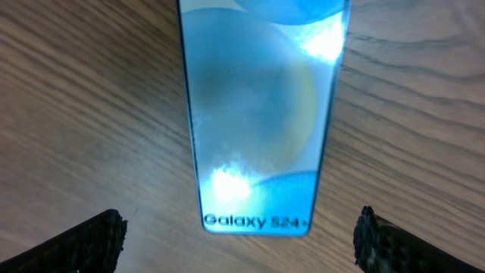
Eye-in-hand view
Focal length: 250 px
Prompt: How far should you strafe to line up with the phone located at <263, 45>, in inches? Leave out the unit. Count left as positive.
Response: -0.4

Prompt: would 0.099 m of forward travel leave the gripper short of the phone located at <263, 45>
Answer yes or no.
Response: no

